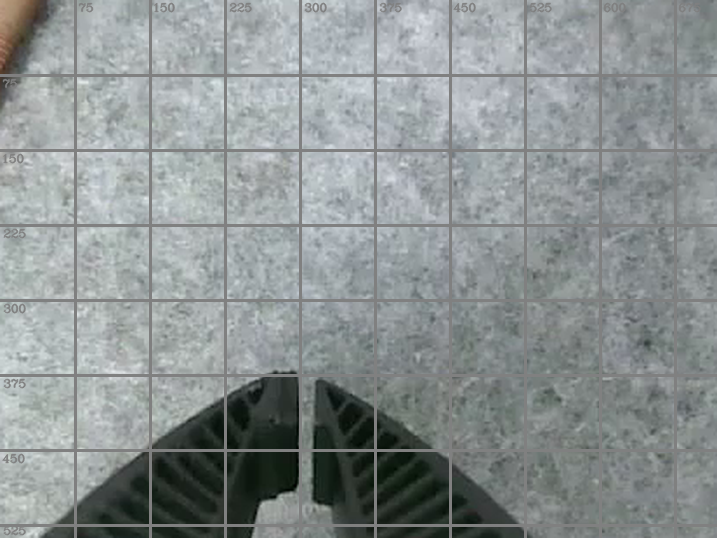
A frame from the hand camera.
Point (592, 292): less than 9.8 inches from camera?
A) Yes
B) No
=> A) Yes
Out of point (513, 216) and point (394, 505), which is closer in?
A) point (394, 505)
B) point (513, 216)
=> A) point (394, 505)
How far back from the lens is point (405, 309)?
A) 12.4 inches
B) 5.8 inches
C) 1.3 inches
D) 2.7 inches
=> B) 5.8 inches
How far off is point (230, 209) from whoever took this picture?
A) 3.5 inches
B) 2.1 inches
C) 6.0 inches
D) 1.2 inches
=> C) 6.0 inches
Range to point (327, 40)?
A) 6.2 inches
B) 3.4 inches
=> A) 6.2 inches
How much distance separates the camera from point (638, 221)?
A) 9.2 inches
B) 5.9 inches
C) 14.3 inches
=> B) 5.9 inches
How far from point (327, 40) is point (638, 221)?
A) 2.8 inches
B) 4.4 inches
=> A) 2.8 inches
